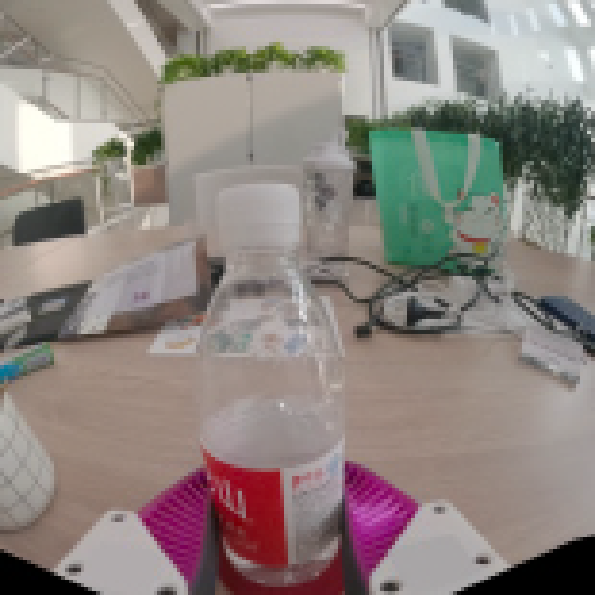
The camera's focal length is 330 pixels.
* **pixel (305, 355)/the table at (117, 397) closer to camera:** pixel (305, 355)
* **camera distance the open laptop at (136, 285) minus pixel (120, 420) (cm):** 21.8
* **pixel (94, 408) camera distance (cm):** 24.7
* **pixel (335, 67) depth from viewpoint (cm):** 248.2
* **distance camera to pixel (97, 339) (cm):** 35.3
* **pixel (47, 155) camera depth (cm):** 341.3
* **depth reading for pixel (59, 358) (cm):** 31.2
* **Euclidean distance the table at (117, 397) to the open laptop at (136, 285) (cm):** 23.4
